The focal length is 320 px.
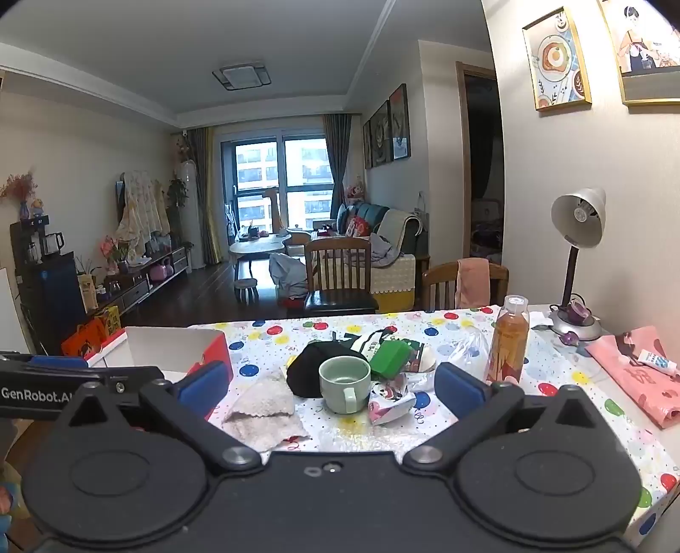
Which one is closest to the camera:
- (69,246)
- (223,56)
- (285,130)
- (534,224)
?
(534,224)

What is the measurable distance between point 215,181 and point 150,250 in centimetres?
178.3

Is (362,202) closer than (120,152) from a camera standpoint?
No

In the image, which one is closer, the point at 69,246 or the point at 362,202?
the point at 69,246

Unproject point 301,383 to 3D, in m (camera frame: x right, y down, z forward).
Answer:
(-0.056, 0.165, 0.548)

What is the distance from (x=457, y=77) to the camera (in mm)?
1888

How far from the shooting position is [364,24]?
6.168 feet

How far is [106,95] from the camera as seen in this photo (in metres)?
2.07

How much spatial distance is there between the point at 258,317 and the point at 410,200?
1704 mm

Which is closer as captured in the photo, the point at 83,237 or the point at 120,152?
the point at 83,237

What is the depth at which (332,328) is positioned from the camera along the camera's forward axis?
0.84m

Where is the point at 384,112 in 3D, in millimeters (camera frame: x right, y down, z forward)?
(547, -1891, 2968)

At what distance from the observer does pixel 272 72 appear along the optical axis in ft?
9.52

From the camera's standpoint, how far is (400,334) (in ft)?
2.53

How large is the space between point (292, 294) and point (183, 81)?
2.74m

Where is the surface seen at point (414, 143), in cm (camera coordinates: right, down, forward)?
(65.8, -119.3, 233.5)

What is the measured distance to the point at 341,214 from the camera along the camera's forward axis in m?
4.50

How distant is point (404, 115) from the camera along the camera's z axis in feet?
7.92

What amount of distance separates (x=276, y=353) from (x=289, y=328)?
0.455 ft

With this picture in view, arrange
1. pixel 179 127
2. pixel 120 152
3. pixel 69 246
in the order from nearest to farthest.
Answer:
pixel 69 246 < pixel 120 152 < pixel 179 127

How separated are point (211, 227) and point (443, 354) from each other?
4754 millimetres

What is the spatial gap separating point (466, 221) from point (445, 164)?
0.47 meters

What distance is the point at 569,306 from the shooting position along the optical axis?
0.68 meters
